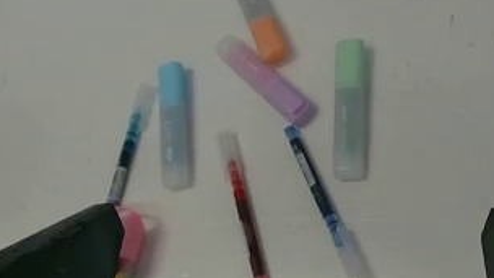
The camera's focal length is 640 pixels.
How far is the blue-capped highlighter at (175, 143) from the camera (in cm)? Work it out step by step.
True size ≈ 11.6 cm
Endpoints: (172, 62), (177, 189)
Apparent size = √((177 - 172)² + (189 - 62)²) = 127 px
Depth = focal length × true size / apparent size = 640 × 11.6 / 127 = 58.5 cm
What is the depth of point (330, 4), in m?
0.558
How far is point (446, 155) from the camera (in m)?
0.470
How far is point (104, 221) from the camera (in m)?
0.142
